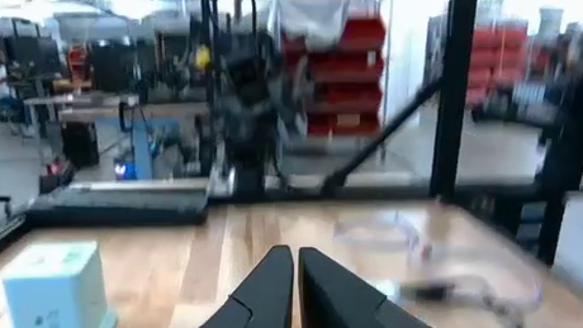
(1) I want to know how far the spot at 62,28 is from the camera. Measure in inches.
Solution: The image puts the spot at 62,28 at a depth of 157.6 in.
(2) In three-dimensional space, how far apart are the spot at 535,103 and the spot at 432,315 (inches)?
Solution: The Euclidean distance from the spot at 535,103 to the spot at 432,315 measures 23.4 in.
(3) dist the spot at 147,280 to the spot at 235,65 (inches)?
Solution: distance from the spot at 147,280 to the spot at 235,65 is roughly 12.4 in
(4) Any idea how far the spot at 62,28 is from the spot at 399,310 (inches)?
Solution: Going straight from the spot at 62,28 to the spot at 399,310 covers 187.6 in.
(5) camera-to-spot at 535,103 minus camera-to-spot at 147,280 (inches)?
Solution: The extra depth of the spot at 535,103 over the spot at 147,280 is 14.2 in.
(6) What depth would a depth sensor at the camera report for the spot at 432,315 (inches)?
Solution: The image puts the spot at 432,315 at a depth of 16.8 in.
